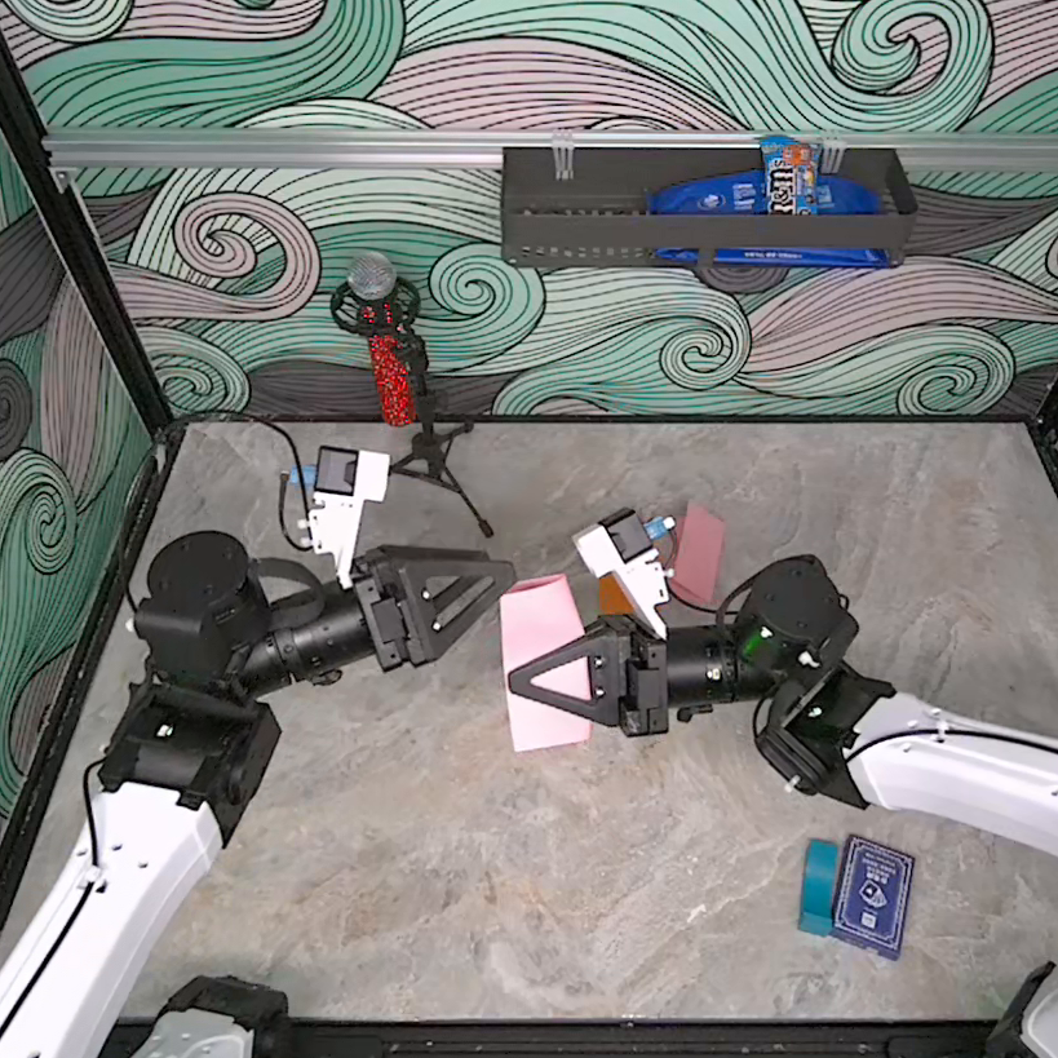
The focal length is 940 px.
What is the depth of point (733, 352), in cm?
120.7
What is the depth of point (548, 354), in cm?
119.7
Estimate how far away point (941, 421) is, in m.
1.254
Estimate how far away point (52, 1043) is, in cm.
42.0
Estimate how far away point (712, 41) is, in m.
0.908
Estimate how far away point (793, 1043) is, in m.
0.781
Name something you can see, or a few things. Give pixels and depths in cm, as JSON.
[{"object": "blue snack packet", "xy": [791, 184], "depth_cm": 91.7}, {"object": "blue card box", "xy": [877, 880], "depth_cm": 83.9}]
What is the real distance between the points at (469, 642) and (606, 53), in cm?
62.1
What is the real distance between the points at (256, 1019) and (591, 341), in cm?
81.8
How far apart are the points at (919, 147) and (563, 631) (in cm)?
66.6
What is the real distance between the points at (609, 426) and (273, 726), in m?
0.740
